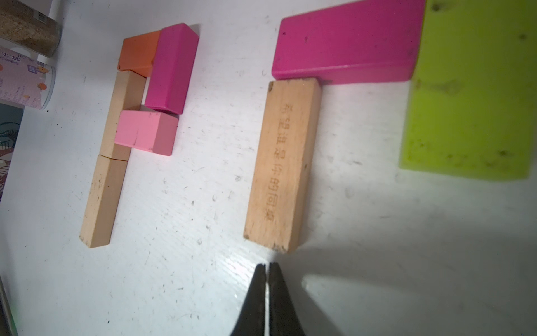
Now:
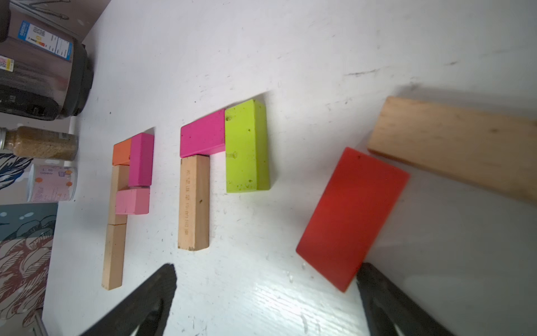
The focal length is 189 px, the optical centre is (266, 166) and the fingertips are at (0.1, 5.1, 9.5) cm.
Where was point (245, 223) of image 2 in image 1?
[403, 226]
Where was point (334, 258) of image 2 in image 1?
out of view
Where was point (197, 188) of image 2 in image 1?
[305, 141]
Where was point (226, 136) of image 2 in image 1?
[425, 45]
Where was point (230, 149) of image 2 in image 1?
[438, 73]
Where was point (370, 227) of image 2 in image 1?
out of view
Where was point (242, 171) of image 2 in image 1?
[476, 127]
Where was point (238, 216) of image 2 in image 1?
[385, 210]
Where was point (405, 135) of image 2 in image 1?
out of view
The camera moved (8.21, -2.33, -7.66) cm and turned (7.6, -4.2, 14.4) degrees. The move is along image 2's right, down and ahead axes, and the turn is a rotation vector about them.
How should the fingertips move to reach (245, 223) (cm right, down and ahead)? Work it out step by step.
Same point in image 1: (403, 226)
Lens distortion: small
Without the rotation = (403, 226) rotated by (-7.6, 4.2, -14.4) degrees = (447, 217)
Parallax in x = 447 - 245 = 202 px
Pixels from centre = 447 - 266 = 181 px
Depth = (focal length · move right - pixels from centre · move ahead) / parallax = (189 · 8.21 - 181 · (-7.66)) / 202 = (1551.69 - (-1386.46)) / 202 = 2938.15 / 202 = 14.5 cm
Right of the camera ≈ -1.7 cm
Down from the camera ≈ 4.1 cm
From the fingertips = (right, down, depth) - fingertips = (-1.7, 4.1, 14.5) - (0.1, 5.1, 9.5) = (-1.8, -1.0, 5.0) cm
Between the fingers? no
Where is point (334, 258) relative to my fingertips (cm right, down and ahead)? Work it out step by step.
Same point in image 1: out of view, so can't triangulate
Estimated depth ≈ 9.4 cm
Right of the camera ≈ 3.4 cm
Down from the camera ≈ 4.3 cm
From the fingertips = (right, down, depth) - fingertips = (3.4, 4.3, 9.4) - (0.1, 5.1, 9.5) = (3.3, -0.8, -0.1) cm
Between the fingers? maybe
